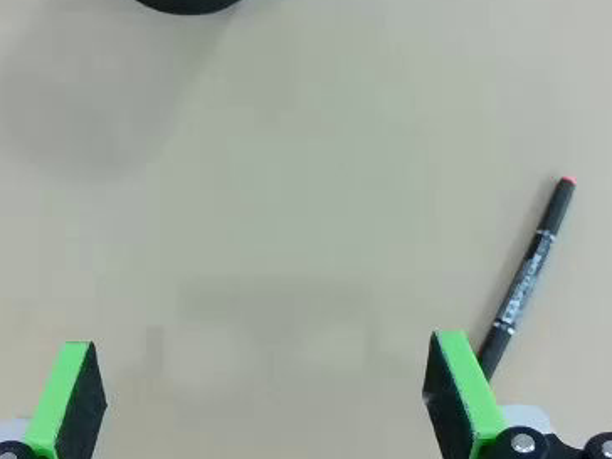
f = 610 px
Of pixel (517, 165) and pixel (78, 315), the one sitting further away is pixel (517, 165).
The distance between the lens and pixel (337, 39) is 11.2 in.
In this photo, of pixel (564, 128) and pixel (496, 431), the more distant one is pixel (564, 128).
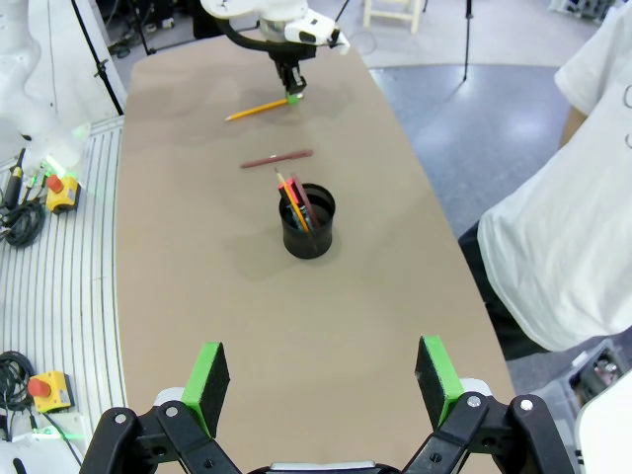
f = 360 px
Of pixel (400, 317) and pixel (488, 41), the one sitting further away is pixel (488, 41).
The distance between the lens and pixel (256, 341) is 20.7 in.
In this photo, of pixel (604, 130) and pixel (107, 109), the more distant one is pixel (107, 109).
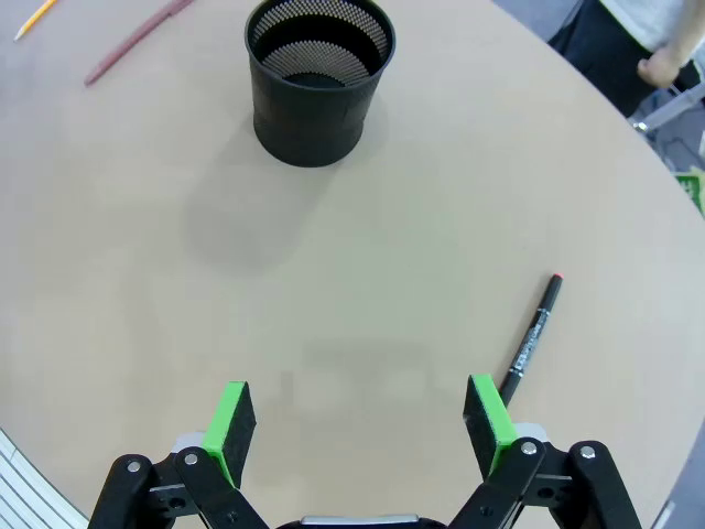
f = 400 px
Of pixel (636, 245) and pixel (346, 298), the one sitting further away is pixel (636, 245).
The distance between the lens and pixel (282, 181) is 10.8 in.
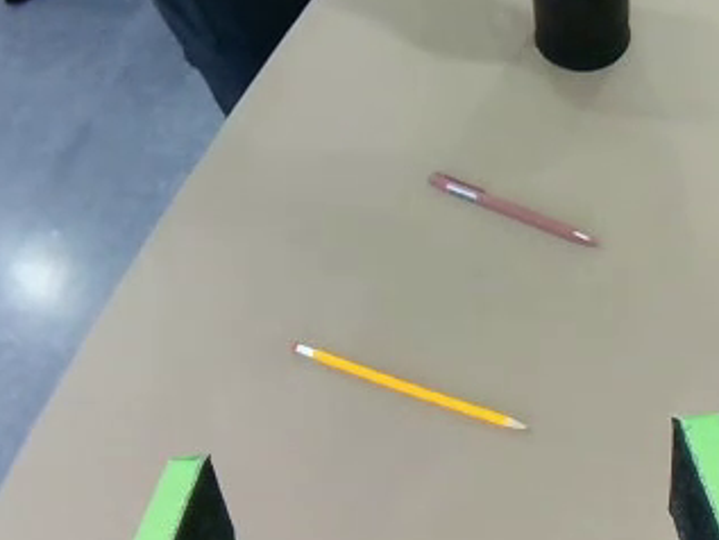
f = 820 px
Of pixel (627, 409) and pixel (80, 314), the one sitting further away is pixel (80, 314).
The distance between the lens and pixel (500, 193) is 24.8 in.
